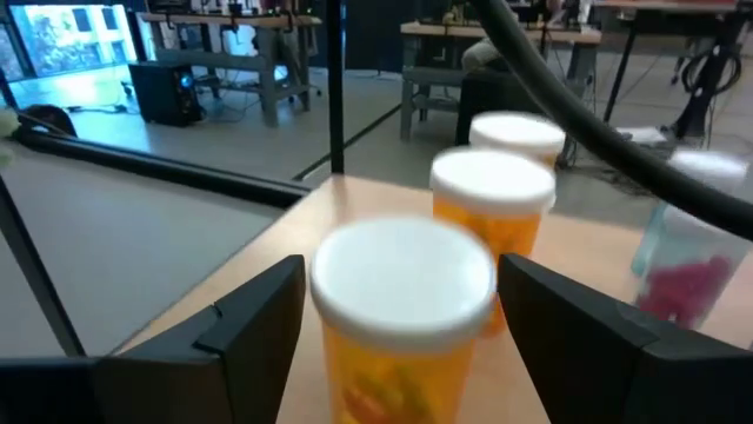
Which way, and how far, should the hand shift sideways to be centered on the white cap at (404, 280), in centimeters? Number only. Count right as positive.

-0.3

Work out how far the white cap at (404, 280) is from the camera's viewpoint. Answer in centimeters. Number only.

8.9

